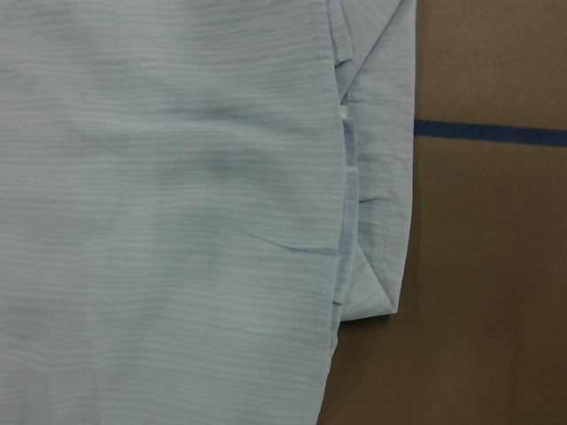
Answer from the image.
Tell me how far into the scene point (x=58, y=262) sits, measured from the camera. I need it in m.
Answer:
0.273 metres
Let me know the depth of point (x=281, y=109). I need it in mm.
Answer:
259 millimetres
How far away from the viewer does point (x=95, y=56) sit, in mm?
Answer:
281 millimetres
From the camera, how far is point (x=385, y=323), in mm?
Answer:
242 millimetres
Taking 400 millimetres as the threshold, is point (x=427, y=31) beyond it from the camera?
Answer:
No
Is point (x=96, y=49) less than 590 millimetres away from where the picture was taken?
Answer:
Yes
